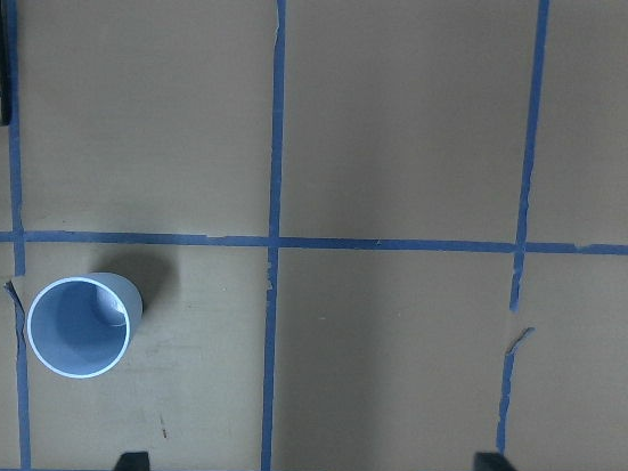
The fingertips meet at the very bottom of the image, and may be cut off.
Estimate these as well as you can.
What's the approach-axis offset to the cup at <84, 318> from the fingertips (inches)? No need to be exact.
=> About 13 inches.
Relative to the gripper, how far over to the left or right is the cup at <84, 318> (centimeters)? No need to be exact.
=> Should be 18 centimeters to the left.
